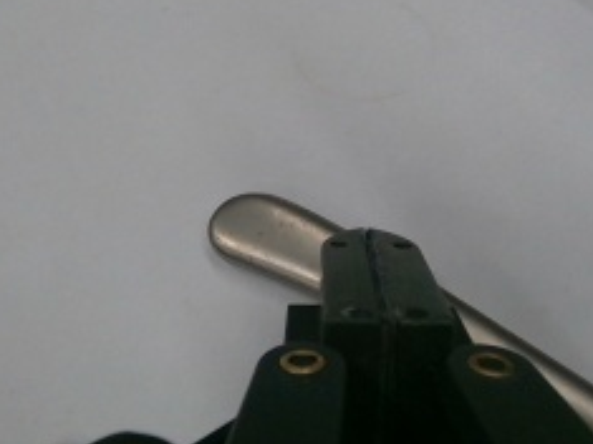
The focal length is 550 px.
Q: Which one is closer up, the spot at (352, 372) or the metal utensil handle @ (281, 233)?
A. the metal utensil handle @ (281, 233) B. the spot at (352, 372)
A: B
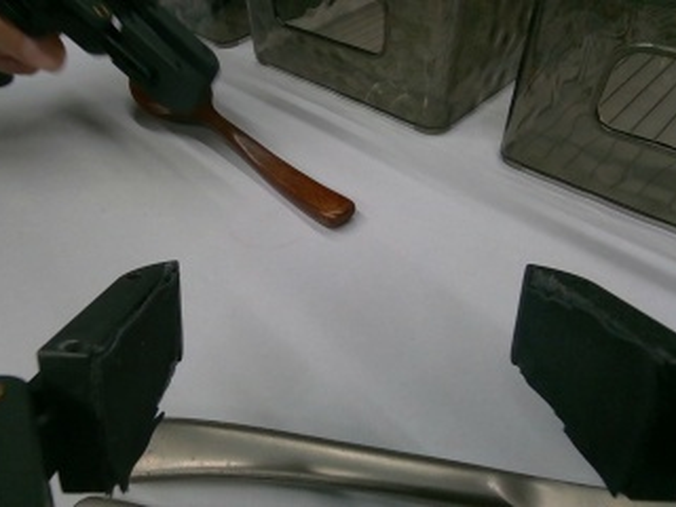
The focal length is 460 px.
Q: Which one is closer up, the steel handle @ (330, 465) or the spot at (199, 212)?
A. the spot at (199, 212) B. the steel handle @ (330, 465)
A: B
